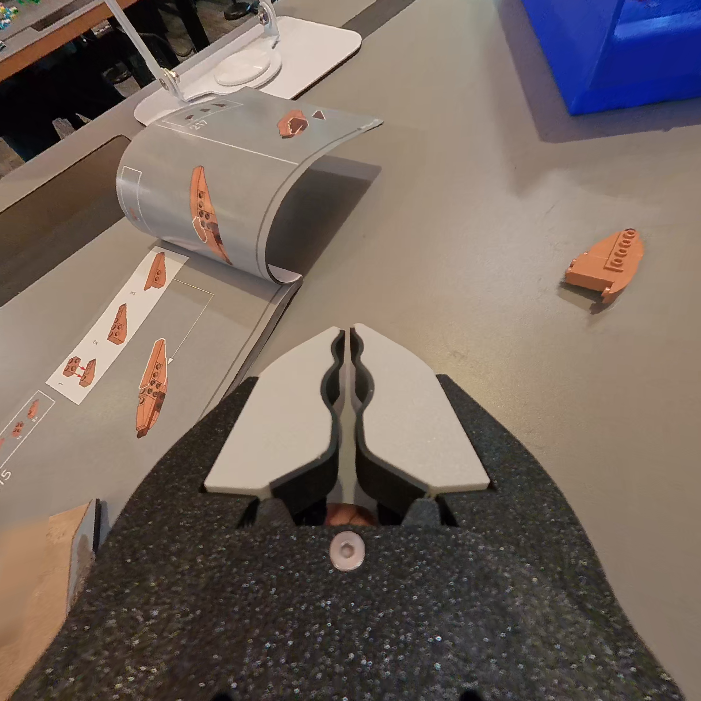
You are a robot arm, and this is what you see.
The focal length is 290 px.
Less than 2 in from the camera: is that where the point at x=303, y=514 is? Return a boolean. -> false
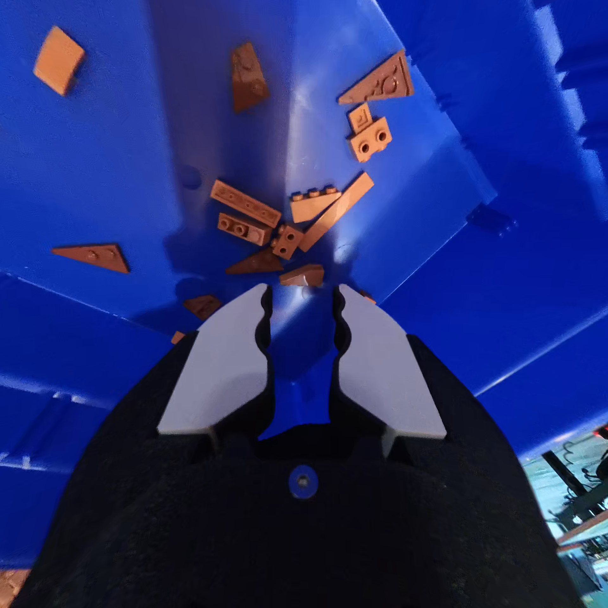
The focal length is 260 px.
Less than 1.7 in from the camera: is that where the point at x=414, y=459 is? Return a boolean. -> false
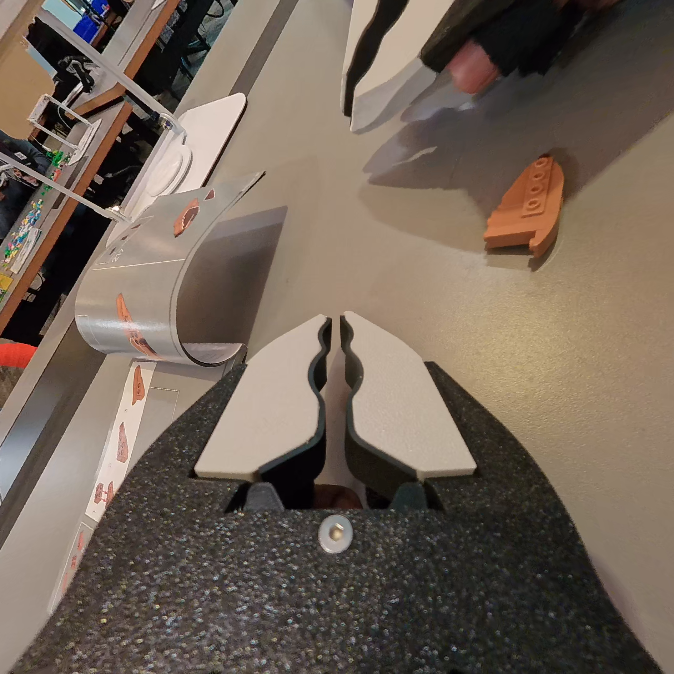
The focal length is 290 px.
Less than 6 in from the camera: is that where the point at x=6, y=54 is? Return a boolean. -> false
